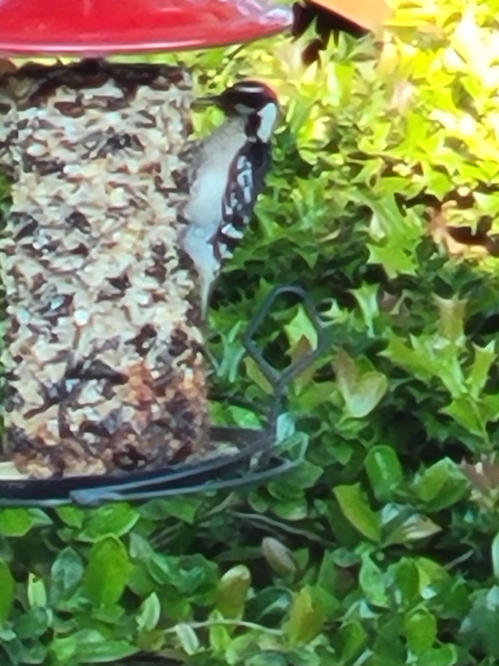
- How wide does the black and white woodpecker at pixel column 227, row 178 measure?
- The black and white woodpecker at pixel column 227, row 178 is roughly 0.05 meters across.
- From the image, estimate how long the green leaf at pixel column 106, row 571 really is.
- The longest visible dimension of the green leaf at pixel column 106, row 571 is 0.04 meters.
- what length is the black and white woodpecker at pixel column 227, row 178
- In real life, the black and white woodpecker at pixel column 227, row 178 is about 0.17 meters long.
